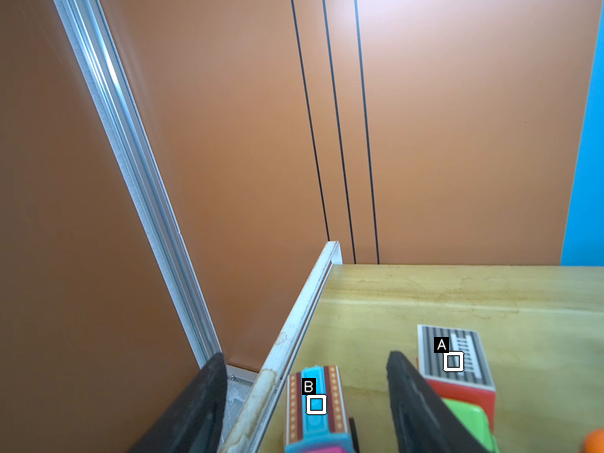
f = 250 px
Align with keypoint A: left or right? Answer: Right.
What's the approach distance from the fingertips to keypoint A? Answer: Approx. 7 mm.
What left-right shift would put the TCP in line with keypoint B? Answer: From here, 5 mm to the right.
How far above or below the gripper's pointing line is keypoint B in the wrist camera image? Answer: I'd say 15 mm down.
